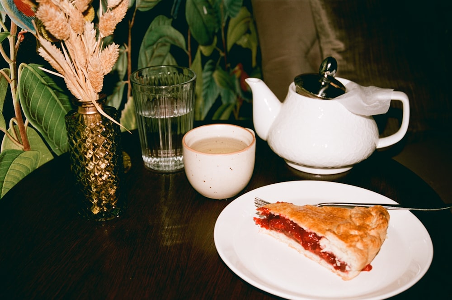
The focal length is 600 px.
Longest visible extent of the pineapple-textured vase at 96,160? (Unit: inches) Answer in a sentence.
Judging from the image, the pineapple-textured vase at 96,160 is about 5.2 in long.
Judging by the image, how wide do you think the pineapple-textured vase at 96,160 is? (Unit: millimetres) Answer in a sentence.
The real width of the pineapple-textured vase at 96,160 is roughly 57 mm.
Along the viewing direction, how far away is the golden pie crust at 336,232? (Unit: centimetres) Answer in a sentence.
The distance between the lens and the golden pie crust at 336,232 is 61.5 cm.
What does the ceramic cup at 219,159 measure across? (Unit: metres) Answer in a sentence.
The real width of the ceramic cup at 219,159 is roughly 0.084 m.
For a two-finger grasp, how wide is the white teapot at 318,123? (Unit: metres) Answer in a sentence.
The real-world width of the white teapot at 318,123 is close to 0.182 m.
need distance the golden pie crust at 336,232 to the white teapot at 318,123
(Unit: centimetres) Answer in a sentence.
Going straight from the golden pie crust at 336,232 to the white teapot at 318,123 covers 15.5 cm.
